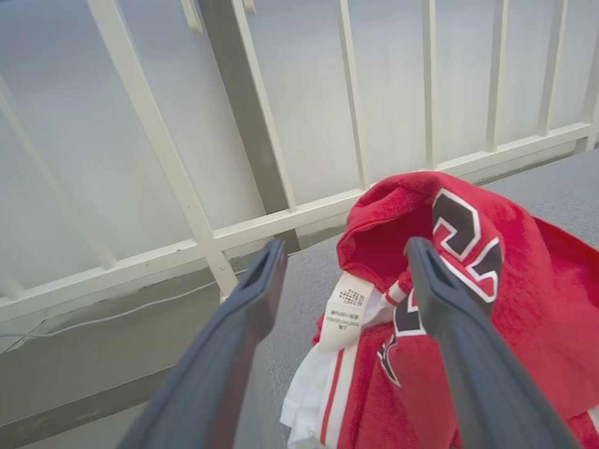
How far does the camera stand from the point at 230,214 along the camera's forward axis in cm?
91.5

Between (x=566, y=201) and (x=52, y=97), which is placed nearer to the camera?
(x=566, y=201)

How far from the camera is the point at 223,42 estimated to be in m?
0.684

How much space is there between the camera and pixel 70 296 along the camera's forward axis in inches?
32.37

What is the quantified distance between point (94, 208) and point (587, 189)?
102.8cm

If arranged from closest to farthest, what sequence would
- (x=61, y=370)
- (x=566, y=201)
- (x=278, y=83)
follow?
(x=566, y=201)
(x=61, y=370)
(x=278, y=83)

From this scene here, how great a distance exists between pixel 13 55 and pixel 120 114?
8.56 inches

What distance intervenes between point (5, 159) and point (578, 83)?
1.540 meters

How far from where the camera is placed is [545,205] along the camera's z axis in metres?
0.295

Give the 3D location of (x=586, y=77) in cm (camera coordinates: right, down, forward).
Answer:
(85.8, -44.5, 79.6)

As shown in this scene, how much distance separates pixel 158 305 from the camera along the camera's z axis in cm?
73.7

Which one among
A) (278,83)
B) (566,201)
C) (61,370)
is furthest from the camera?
(278,83)

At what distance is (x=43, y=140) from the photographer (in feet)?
2.478

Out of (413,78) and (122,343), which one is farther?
(413,78)

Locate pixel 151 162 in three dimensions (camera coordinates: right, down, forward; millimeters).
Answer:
(-378, -159, 833)

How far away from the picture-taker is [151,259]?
0.771 metres

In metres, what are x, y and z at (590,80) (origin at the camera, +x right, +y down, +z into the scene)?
(0.822, -0.413, 0.750)

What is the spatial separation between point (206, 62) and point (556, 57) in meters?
0.845

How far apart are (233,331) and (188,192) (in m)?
0.618

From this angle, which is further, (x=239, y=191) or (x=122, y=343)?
(x=239, y=191)

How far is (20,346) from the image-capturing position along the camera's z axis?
725mm

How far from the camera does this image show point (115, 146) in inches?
31.48

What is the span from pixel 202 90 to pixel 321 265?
640 mm
